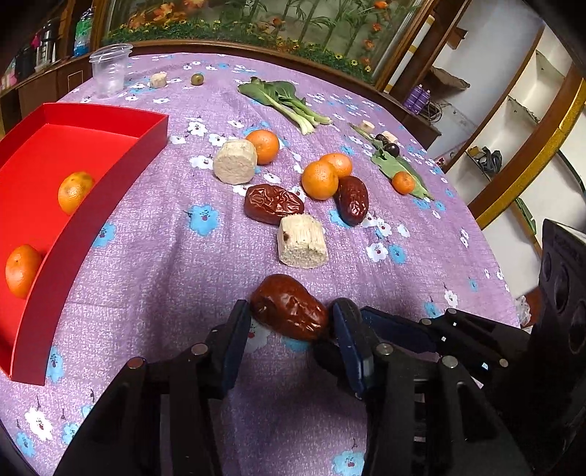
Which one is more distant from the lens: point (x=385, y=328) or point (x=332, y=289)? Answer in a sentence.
Of point (x=385, y=328) and point (x=332, y=289), the more distant from the viewpoint is point (x=332, y=289).
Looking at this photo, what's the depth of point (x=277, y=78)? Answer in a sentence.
The depth of point (x=277, y=78) is 0.429 m.
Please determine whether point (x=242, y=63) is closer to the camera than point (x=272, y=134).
No.
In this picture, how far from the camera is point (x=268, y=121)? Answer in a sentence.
The distance between the lens and point (x=268, y=121) is 0.267 m.
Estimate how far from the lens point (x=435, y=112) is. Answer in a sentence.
The image puts point (x=435, y=112) at a depth of 1.227 m.
